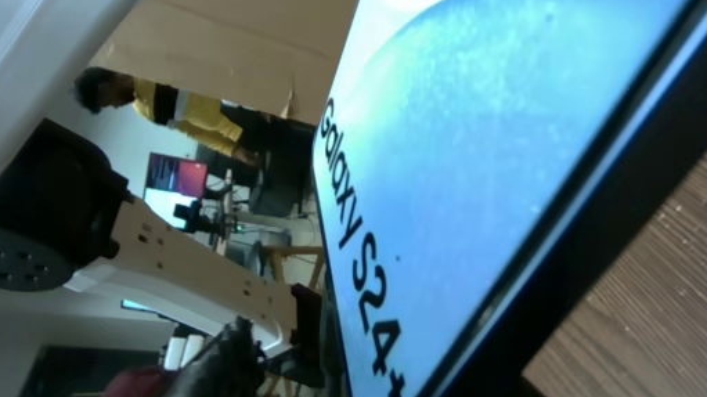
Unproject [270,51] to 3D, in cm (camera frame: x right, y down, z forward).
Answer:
(-16.3, -28.9, 87.4)

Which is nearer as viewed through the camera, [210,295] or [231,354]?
[231,354]

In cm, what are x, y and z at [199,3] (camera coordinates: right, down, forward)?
(-28.2, -35.8, 81.1)

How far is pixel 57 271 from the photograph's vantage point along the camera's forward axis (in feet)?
0.913

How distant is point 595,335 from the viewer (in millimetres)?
296

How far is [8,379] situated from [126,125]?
2.383 meters

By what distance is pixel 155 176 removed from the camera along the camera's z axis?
10.870 feet

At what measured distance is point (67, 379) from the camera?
3.891m

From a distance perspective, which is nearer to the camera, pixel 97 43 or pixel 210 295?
pixel 97 43

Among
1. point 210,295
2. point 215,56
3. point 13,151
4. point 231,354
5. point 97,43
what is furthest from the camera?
point 215,56

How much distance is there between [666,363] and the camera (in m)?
0.252

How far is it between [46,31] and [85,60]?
0.018m

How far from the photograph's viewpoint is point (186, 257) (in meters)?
0.352

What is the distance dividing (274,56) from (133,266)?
656 millimetres

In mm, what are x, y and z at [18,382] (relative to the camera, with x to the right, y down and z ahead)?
(-2793, 1533, 3815)

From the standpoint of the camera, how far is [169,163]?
3.329 meters

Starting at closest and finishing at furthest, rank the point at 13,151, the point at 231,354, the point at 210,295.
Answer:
the point at 231,354 < the point at 13,151 < the point at 210,295

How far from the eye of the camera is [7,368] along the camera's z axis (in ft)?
12.598

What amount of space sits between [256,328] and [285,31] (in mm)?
643

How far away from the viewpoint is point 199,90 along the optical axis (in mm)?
888

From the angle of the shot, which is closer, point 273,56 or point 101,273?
point 101,273

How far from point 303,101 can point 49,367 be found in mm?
4236

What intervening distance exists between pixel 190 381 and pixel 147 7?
893 mm
